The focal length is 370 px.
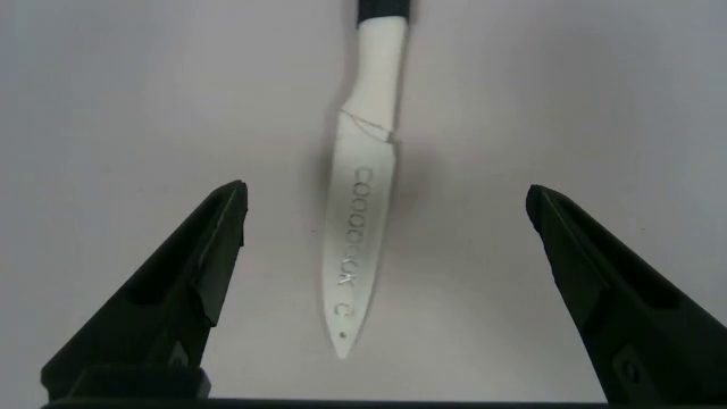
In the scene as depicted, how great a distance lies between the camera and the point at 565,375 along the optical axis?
0.174 metres

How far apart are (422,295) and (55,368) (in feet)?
0.452

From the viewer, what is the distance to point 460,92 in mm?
169

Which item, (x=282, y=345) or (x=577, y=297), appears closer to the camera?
(x=577, y=297)

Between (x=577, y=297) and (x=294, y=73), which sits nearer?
(x=577, y=297)

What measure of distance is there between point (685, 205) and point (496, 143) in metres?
0.091

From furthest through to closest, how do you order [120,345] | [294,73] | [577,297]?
[294,73], [577,297], [120,345]

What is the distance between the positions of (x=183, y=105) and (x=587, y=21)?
0.187 meters

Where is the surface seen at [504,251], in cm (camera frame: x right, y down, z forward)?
(6.6, 2.2, 17.2)

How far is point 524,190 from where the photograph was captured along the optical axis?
170 millimetres

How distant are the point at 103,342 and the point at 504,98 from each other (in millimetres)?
167

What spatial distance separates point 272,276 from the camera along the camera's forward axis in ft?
0.568

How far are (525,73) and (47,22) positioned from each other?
21.9 cm

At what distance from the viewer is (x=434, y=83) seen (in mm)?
169

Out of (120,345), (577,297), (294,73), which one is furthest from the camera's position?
(294,73)

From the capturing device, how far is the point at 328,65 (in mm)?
169

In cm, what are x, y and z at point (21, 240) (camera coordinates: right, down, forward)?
(-16.0, 1.7, 17.3)

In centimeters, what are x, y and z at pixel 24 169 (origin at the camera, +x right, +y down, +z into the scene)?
(-15.7, -1.6, 17.2)

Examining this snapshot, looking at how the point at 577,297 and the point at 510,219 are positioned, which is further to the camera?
the point at 510,219

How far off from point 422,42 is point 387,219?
0.082 metres

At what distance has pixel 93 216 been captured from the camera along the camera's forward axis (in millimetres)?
172

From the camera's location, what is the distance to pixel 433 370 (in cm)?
17.5

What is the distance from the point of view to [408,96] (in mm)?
169
